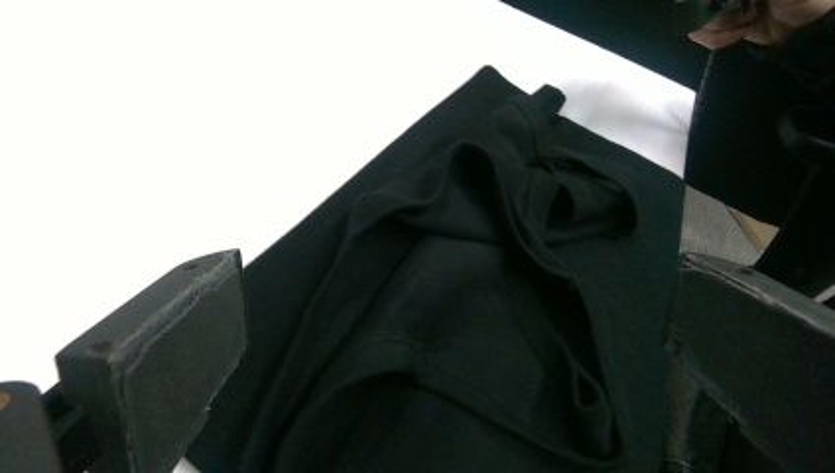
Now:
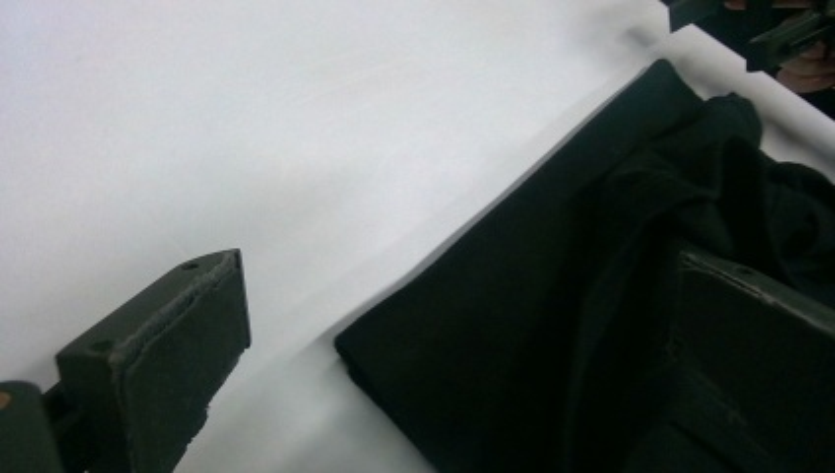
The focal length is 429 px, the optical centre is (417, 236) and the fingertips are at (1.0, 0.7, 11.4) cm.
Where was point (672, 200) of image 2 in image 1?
[375, 215]
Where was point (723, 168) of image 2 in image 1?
[449, 176]
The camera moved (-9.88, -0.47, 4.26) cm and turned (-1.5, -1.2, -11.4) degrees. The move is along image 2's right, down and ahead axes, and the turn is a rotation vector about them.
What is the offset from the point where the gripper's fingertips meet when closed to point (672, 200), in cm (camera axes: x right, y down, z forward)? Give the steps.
In image 1: (375, 215)
Lens distortion: small
Corrected for the turn = (375, 215) rotated by (1.5, 1.2, 11.4) degrees = (390, 197)
Shift in x = 390 − 672 = -282 px
Pixels from centre = 390 − 417 = -27 px
Depth = (focal length × move right − pixels from centre × move ahead) / shift = (429 × (-9.88) − (-27) × 4.26) / (-282) = (-4238.52 − (-115.02)) / (-282) = -4123.5 / (-282) = 14.6 cm
Right of the camera = (x − centre x) × depth / focal length = (672 − 417) × 14.6 / 429 = 8.7 cm
Down from the camera = (y − centre y) × depth / focal length = (200 − 236) × 14.6 / 429 = -1.2 cm
Offset = (right, down, depth) − fingertips = (8.7, -1.2, 14.6) − (1.0, 0.7, 11.4) = (7.7, -1.9, 3.2) cm
Between the fingers? no
